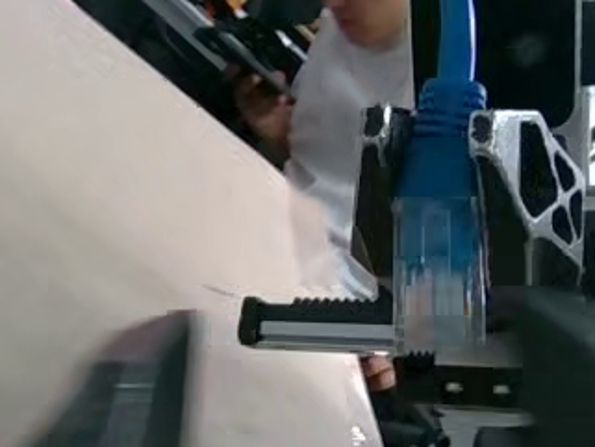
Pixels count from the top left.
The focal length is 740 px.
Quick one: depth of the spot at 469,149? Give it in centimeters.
11.2 cm from the camera.
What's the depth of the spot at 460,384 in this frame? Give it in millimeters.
That's 143 mm.
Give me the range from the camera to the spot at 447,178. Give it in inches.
Depth: 4.3 in.
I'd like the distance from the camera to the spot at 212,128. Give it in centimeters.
It's 60.7 cm away.
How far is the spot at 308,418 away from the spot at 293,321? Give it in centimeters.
About 17.7 cm apart.
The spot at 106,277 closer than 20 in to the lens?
Yes
